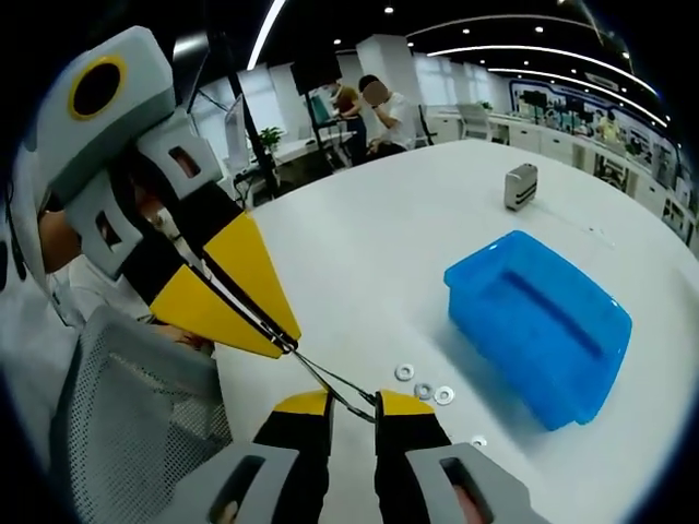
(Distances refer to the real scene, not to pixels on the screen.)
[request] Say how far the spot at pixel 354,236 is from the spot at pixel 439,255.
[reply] 137 mm
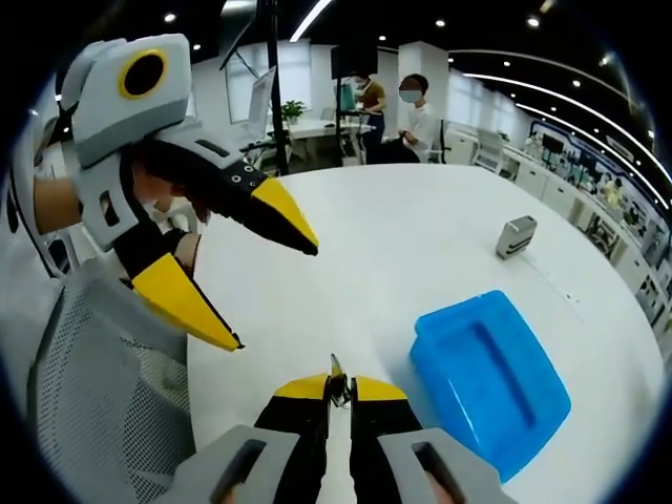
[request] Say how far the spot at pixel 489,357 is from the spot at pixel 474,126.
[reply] 5585 mm
